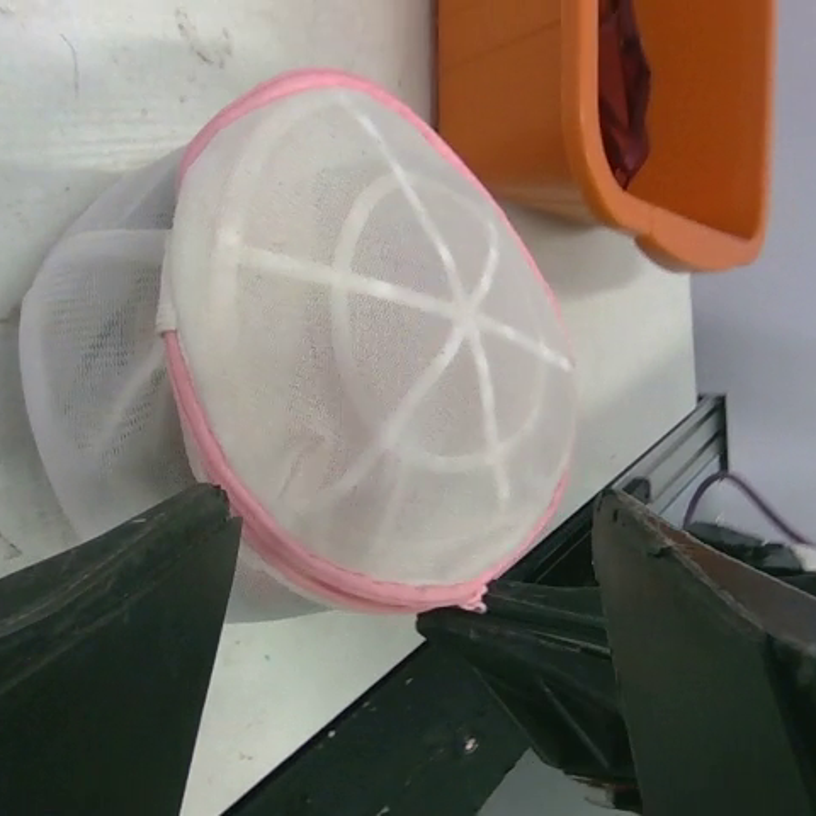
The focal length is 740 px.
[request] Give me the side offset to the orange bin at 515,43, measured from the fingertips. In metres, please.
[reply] Approximately 0.038 metres right.
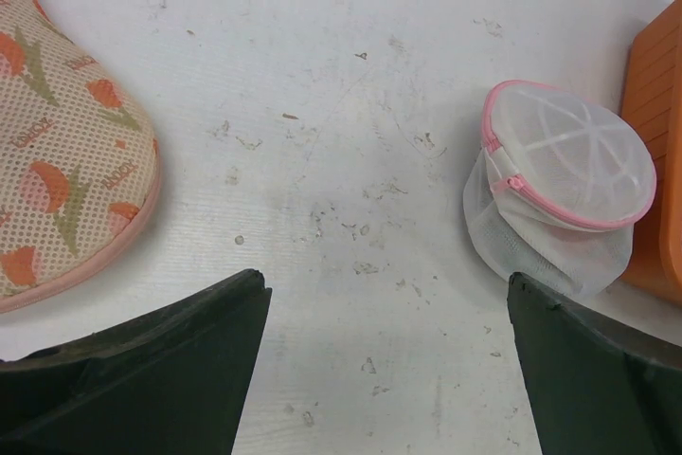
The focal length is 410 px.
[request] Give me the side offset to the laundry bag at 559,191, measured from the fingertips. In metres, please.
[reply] Approximately 0.120 metres right.
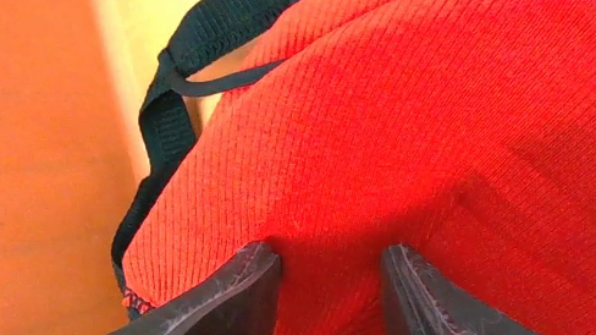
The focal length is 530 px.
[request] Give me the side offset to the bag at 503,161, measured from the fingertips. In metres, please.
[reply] Approximately 0.043 metres right.
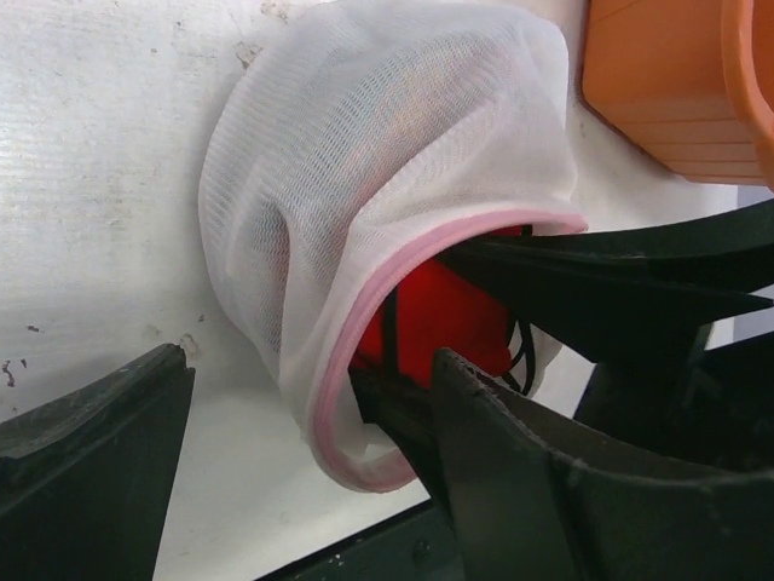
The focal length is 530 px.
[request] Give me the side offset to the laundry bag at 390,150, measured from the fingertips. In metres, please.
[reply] Approximately 0.023 metres right.
